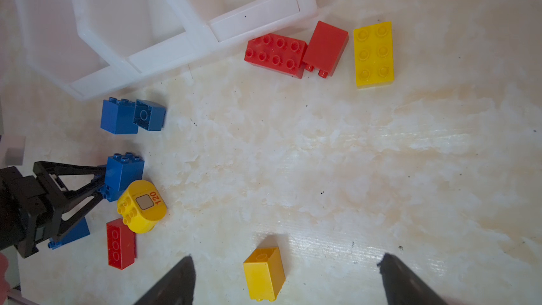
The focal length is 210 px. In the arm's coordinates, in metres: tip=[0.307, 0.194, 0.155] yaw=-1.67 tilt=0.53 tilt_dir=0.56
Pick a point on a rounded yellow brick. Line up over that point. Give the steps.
Rounded yellow brick: pixel (141, 206)
Where the gripper would land: (332, 193)
Gap right in the image ~ -0.248 m
Gap up in the image ~ -0.033 m
Image right, in the arm's axes = (cos(yaw), sin(yaw)) = (cos(-1.67), sin(-1.67)) = (-0.099, -0.995)
Image up, in the arm's axes = (-sin(yaw), cos(yaw)) = (0.995, -0.099)
Move = gap right * image right + gap up * image up = -0.248 * (-0.099, -0.995) + (-0.033) * (0.995, -0.099) = (-0.008, 0.250) m
Goal = tip + move = (0.307, 0.194) + (-0.008, 0.250) = (0.299, 0.444) m
Distance to move = sqrt((-0.008)**2 + 0.250**2) = 0.250 m
Lined up before moving (within 0.02 m)? 0.250 >= 0.02, so no
